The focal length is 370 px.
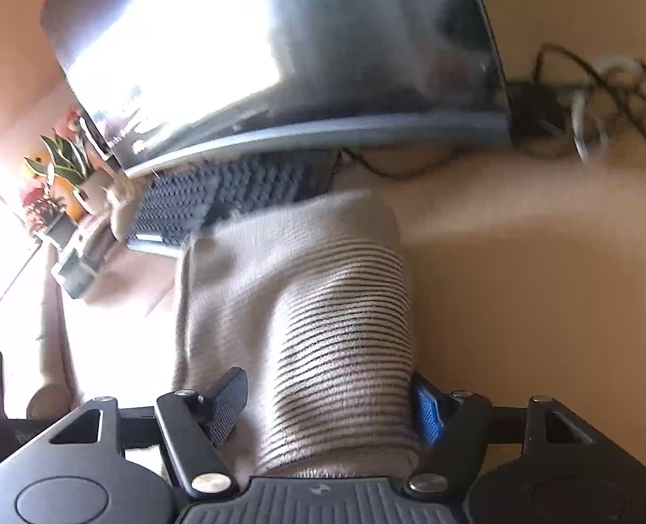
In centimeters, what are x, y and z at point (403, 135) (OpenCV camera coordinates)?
(4.4, -7.1, 19.4)

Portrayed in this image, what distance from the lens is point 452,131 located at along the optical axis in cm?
16.8

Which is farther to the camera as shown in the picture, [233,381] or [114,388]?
[114,388]

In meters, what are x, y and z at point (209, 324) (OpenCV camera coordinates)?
(-0.054, 0.029, 0.168)

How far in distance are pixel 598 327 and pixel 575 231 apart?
0.073m

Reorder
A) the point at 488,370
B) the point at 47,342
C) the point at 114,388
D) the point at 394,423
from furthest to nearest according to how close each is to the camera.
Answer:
1. the point at 47,342
2. the point at 114,388
3. the point at 488,370
4. the point at 394,423

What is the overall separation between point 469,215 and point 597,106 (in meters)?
0.160

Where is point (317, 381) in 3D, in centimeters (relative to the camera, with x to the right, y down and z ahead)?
(-0.2, 4.2, 12.5)

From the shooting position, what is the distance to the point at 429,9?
0.130 meters

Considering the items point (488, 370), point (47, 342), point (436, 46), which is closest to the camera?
point (436, 46)

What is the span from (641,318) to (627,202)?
0.096m

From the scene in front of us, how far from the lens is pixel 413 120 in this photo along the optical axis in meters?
0.184

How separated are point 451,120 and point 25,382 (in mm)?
536

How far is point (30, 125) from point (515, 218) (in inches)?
66.43

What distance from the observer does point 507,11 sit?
0.240 m

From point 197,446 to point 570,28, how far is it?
0.361m

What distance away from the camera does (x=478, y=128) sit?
0.156m

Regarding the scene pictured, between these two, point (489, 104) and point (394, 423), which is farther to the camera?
point (489, 104)

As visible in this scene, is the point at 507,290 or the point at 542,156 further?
the point at 542,156

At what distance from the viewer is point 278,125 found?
0.268 m

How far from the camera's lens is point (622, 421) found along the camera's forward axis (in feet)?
0.374

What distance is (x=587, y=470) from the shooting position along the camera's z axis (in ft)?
0.157

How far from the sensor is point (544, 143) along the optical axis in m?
0.263
